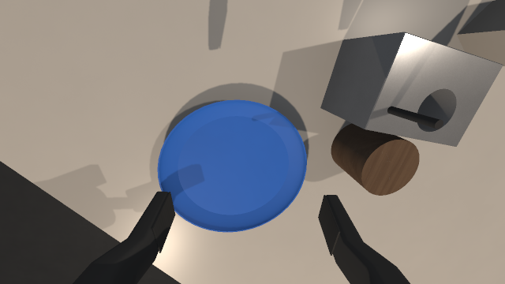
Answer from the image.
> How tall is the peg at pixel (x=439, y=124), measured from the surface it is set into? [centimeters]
About 3.2 cm
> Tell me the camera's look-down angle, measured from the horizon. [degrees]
About 67°
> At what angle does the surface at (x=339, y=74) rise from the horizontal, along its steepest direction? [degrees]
About 90°
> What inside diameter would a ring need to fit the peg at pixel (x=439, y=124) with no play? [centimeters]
About 0.5 cm
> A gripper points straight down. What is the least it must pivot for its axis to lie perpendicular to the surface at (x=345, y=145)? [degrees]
About 90°
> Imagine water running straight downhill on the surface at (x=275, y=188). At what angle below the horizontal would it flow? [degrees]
About 1°
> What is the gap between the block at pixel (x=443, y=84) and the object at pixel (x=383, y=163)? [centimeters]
About 0.5 cm
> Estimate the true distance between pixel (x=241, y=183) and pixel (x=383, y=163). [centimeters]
About 12.1 cm
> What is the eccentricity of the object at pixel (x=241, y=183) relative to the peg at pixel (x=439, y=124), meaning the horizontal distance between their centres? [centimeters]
About 11.4 cm
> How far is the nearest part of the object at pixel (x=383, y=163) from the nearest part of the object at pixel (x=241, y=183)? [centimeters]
About 2.9 cm
